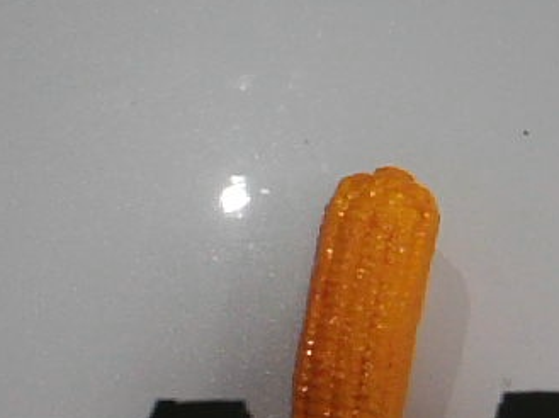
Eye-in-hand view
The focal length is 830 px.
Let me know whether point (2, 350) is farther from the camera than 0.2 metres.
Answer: Yes
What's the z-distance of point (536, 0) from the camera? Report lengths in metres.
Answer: 0.405
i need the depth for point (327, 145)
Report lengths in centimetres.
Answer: 38.4
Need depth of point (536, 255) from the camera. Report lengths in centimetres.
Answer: 34.1
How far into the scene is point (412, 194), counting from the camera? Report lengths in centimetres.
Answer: 31.7
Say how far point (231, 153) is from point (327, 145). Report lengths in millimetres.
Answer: 44
